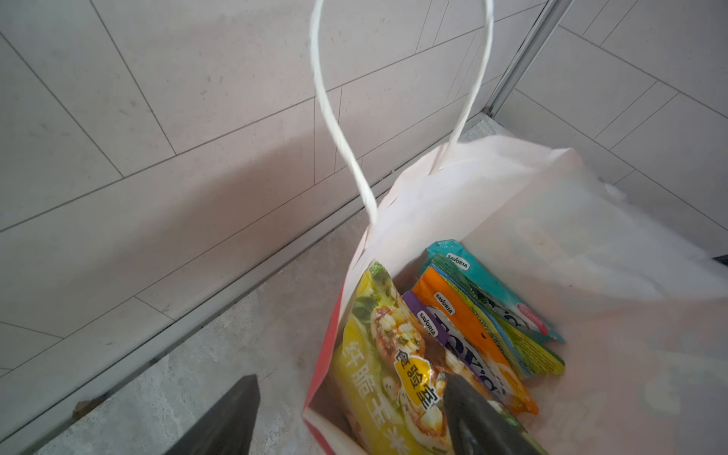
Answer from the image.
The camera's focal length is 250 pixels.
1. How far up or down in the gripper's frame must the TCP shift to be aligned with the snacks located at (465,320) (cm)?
9.8 centimeters down
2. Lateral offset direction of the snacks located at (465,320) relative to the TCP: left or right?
right
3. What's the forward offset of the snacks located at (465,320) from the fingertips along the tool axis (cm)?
13.0 centimeters
